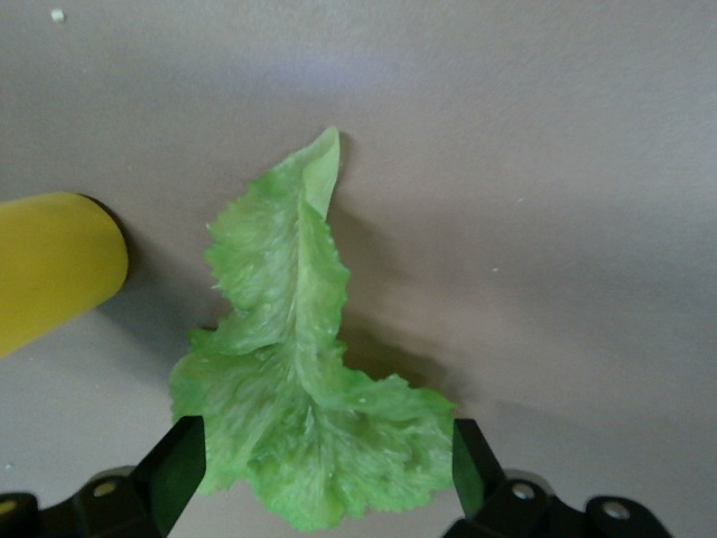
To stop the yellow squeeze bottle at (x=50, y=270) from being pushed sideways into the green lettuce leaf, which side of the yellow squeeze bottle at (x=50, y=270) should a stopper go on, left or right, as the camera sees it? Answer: right
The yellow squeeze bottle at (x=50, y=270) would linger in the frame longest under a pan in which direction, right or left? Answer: left
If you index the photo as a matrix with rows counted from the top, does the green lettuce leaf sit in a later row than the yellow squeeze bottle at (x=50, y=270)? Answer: yes
